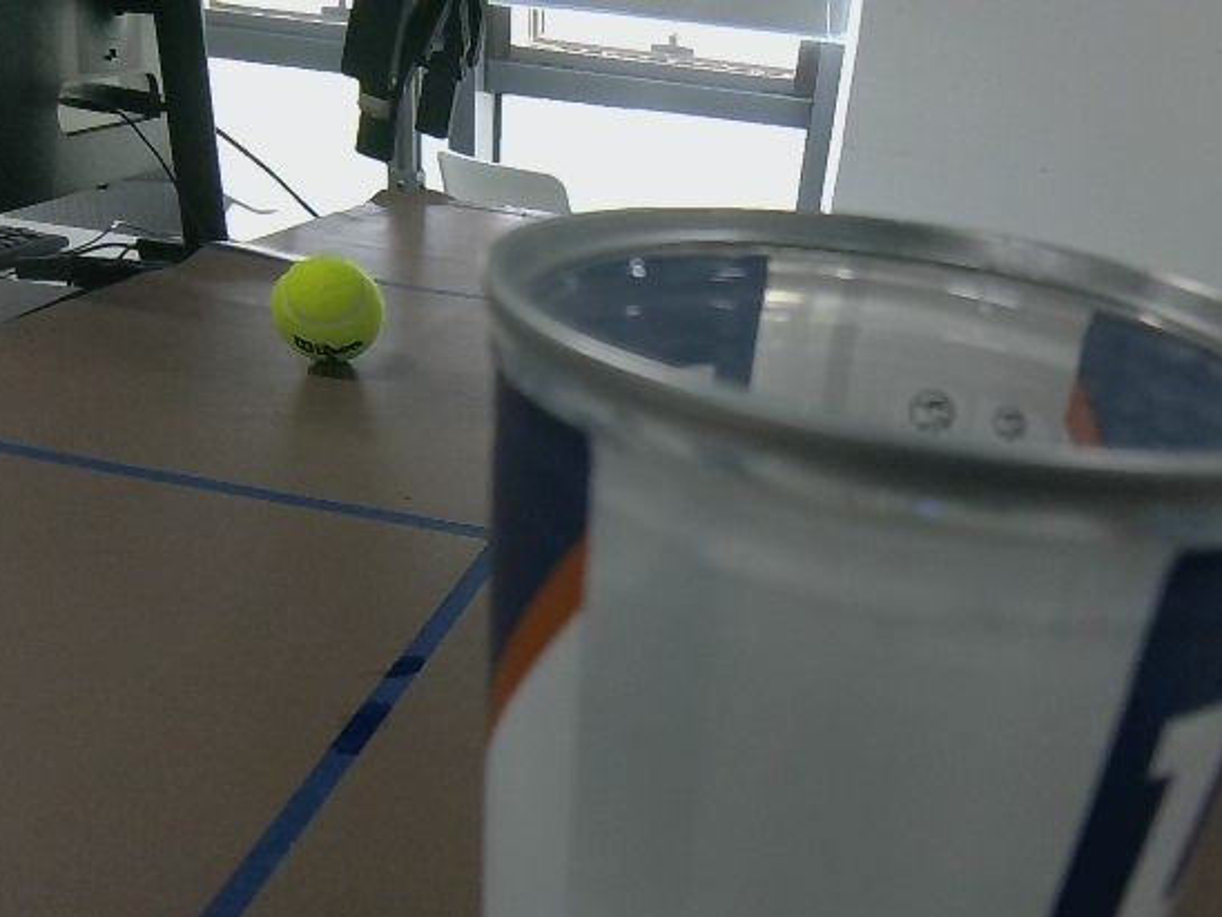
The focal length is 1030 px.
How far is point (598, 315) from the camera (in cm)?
14.6
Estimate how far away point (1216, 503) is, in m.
0.079
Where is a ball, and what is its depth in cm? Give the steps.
Location: (328, 306)
Edges: (291, 346), (365, 272)
Size in pixels = √((365 − 291)² + (346 − 272)²) = 105 px
True size ≈ 6.6 cm
Depth = focal length × true size / size in pixels = 1030 × 6.6 / 105 = 64.7 cm
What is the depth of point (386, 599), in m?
0.434
